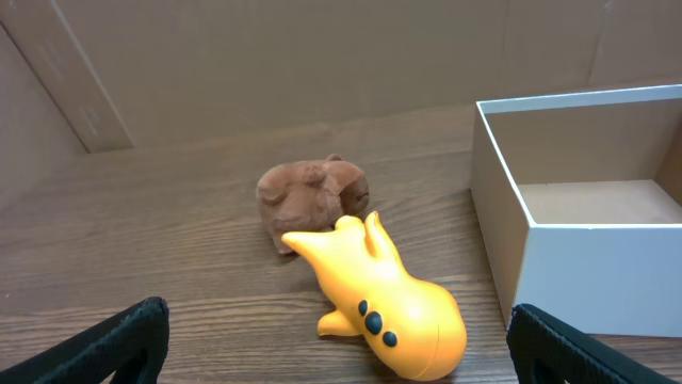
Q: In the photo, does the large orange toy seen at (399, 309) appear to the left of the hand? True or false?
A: False.
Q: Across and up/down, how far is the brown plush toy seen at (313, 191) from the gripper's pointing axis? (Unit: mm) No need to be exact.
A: The sideways and vertical offset from the gripper's axis to the brown plush toy seen at (313, 191) is 27 mm to the left and 70 mm down.
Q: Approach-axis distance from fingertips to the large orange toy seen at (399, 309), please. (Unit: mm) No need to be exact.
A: About 82 mm, forward only.
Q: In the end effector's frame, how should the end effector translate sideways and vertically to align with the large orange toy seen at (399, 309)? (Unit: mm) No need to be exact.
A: Move the gripper 34 mm to the right and 79 mm down.
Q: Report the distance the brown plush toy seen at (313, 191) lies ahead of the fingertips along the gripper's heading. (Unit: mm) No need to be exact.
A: About 223 mm.
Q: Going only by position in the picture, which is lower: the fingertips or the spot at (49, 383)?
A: The spot at (49, 383) is lower in the picture.
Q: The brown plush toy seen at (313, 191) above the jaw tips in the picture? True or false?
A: True.
